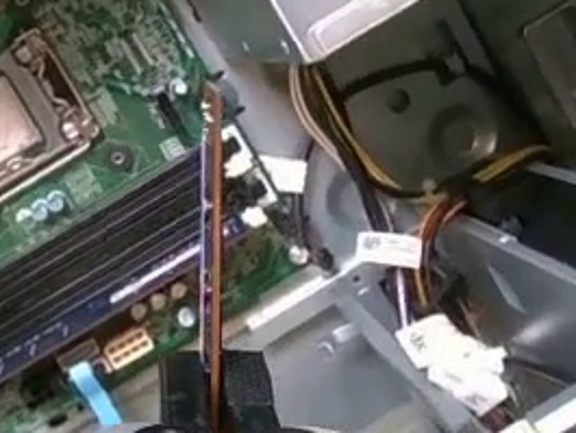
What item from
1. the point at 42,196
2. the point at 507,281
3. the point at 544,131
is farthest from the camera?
the point at 544,131

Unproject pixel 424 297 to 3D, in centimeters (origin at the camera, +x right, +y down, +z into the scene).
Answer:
(5.3, 3.1, 36.4)

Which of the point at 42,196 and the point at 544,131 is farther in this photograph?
the point at 544,131

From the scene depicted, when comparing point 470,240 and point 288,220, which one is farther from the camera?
point 288,220

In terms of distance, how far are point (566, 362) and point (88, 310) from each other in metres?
0.17

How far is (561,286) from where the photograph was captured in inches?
10.54

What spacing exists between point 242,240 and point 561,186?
0.406ft

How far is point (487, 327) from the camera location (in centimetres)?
38.5

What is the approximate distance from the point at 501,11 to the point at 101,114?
162mm

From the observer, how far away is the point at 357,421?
409 mm

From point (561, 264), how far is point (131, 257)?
0.533ft

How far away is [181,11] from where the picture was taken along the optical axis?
1.144ft

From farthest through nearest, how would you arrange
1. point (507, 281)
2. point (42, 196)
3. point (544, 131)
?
1. point (544, 131)
2. point (42, 196)
3. point (507, 281)

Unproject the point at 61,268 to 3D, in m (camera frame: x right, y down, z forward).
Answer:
(-0.092, 0.021, 0.344)

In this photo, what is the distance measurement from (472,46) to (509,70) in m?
0.02

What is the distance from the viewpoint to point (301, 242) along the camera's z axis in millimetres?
365

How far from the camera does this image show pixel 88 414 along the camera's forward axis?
37.6 centimetres

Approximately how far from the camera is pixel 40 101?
332mm

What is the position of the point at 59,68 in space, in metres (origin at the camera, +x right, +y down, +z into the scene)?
(-0.091, -0.059, 0.332)

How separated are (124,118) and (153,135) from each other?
14 mm

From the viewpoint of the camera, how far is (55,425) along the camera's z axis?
0.37 m

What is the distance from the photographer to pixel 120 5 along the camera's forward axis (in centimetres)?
33.5
